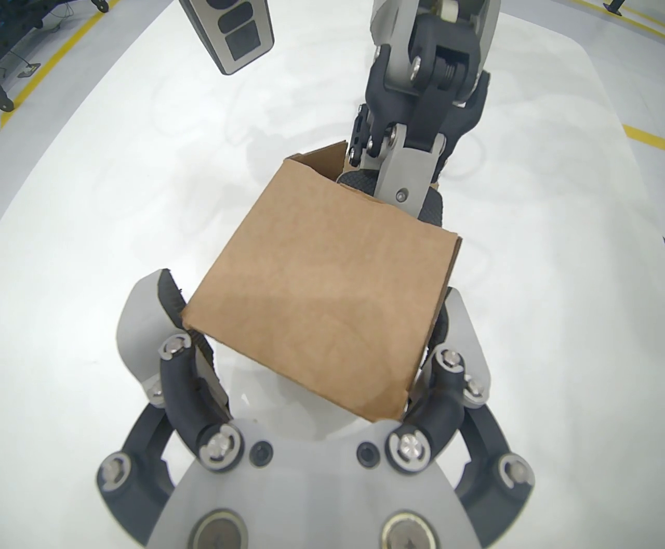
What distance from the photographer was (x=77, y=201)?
0.622 ft

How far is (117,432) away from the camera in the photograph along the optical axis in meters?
0.14

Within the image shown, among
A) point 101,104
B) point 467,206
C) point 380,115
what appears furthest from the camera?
point 101,104

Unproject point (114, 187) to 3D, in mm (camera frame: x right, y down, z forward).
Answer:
(-166, -74, 195)

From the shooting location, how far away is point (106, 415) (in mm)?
140

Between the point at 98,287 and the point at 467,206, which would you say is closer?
the point at 98,287

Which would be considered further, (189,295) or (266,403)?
(189,295)

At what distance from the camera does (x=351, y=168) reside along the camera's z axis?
0.15 meters

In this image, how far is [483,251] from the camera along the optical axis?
0.19m

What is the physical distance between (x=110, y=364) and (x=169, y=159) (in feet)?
0.54

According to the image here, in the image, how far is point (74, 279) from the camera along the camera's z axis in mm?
168

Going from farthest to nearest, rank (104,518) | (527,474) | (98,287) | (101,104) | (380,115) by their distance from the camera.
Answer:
1. (101,104)
2. (98,287)
3. (104,518)
4. (380,115)
5. (527,474)

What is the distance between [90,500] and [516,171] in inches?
15.62

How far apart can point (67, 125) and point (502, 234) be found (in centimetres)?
40.8

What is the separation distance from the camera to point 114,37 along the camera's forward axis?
128.5 cm

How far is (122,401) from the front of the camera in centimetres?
14.3

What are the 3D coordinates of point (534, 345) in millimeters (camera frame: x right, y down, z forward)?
(152, 47, 167)

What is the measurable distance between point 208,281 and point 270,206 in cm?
3.9

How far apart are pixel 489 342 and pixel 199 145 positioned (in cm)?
27.7

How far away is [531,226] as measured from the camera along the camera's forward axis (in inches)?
7.91

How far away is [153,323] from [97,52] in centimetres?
210.1

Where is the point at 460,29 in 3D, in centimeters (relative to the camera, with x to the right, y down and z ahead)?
(4.9, -8.7, 7.9)

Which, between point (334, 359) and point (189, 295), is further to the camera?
point (189, 295)
